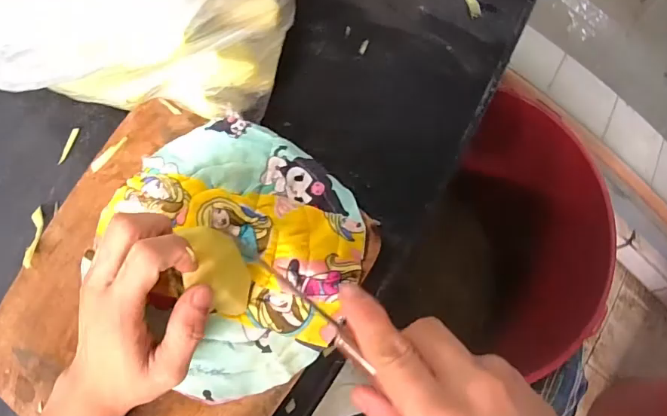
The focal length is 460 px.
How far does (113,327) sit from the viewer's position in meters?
0.231

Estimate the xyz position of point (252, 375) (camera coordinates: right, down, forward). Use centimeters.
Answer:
(-5.6, 11.6, 30.4)

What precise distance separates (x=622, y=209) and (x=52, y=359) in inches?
48.67

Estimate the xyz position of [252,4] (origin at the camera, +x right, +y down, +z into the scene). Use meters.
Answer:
(-0.057, -0.155, 0.322)

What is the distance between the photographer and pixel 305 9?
43.8 cm

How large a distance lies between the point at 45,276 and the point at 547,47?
1405mm

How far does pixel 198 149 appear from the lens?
1.139 ft

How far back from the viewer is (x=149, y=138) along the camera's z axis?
1.164 ft

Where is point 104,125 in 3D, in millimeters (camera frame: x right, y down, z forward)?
(-210, -82, 390)

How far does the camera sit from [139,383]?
24.5cm

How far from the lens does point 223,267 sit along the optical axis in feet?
0.905

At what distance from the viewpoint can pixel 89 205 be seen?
1.101 ft

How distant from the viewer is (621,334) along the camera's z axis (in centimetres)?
108.0

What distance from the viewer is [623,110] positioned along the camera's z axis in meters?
1.170
